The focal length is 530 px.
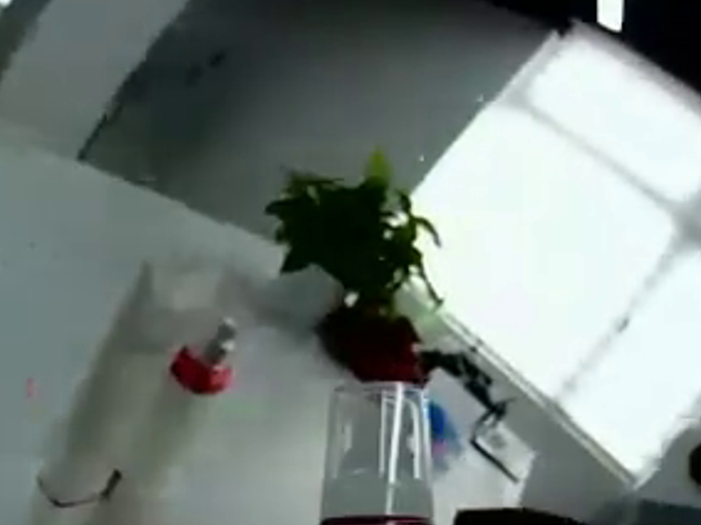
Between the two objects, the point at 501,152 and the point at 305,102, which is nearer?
the point at 501,152

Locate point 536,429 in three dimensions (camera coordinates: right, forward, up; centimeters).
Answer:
(82.0, 211.0, -70.2)

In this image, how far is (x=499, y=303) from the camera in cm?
230.5

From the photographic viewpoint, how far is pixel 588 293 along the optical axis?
217.9 centimetres

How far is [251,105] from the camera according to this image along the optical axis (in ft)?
9.518

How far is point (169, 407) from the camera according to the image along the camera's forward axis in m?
0.271

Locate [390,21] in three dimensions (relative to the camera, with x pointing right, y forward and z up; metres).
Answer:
(0.213, 2.763, 1.392)

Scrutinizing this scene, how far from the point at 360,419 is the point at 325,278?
3.017ft

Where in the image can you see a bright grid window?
(627, 281)

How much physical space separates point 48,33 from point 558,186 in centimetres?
254.5

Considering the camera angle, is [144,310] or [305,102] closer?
[144,310]

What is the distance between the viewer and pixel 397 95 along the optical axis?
2.630 metres

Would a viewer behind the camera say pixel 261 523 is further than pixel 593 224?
No

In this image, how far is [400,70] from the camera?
2661mm

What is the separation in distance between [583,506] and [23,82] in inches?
131.05

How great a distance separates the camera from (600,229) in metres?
2.216

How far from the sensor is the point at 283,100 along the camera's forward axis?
283.6 cm

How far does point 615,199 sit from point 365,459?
245.1 cm

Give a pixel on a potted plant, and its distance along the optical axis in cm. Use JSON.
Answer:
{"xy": [355, 243], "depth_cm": 102.0}
